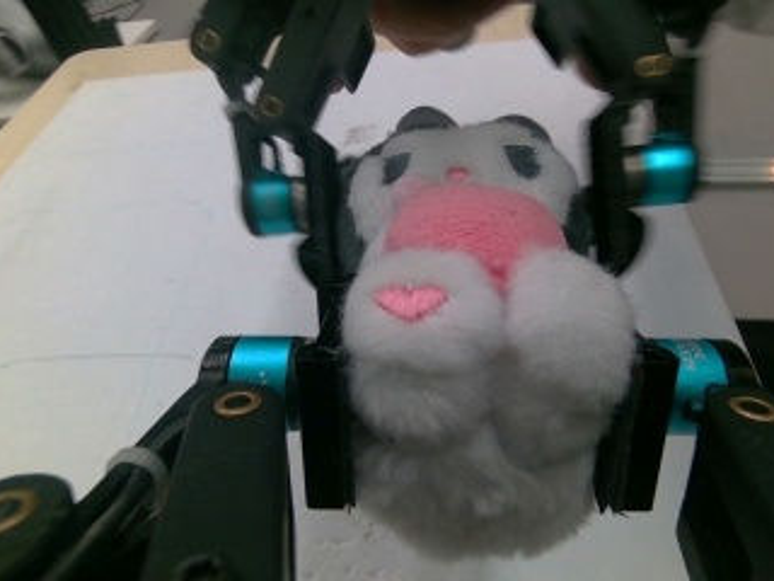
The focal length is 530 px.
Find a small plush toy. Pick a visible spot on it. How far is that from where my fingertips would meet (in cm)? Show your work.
Where the fingertips would meet: at (456, 325), depth ≈ 11.4 cm
Small plush toy: at (492, 330), depth ≈ 6.8 cm
Ahead = object depth − fingertip depth = 6.8 − 11.4 = -4.6 cm
Right of the fingertips ≈ 0.1 cm
Down from the fingertips ≈ -0.2 cm
Distance = √(ahead² + right² + down²) = √((-4.6)² + 0.1² + (-0.2)²) = 4.6 cm
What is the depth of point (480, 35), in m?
0.480
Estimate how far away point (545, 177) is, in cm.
9.4
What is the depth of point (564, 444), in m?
0.073
